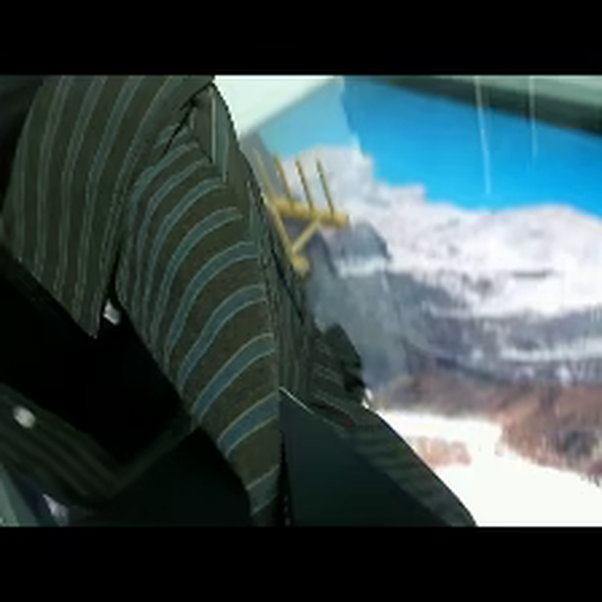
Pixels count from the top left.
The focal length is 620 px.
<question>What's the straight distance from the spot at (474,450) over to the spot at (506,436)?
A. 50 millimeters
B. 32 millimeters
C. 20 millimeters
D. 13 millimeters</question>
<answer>B</answer>
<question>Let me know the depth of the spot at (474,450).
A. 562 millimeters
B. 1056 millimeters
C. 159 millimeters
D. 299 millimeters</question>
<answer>A</answer>
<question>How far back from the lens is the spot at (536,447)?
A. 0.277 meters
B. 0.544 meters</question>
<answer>B</answer>
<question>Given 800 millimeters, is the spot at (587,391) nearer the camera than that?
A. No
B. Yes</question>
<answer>B</answer>
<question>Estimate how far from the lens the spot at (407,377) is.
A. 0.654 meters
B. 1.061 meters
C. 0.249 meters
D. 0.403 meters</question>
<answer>A</answer>
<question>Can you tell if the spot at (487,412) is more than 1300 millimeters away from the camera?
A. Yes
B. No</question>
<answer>B</answer>
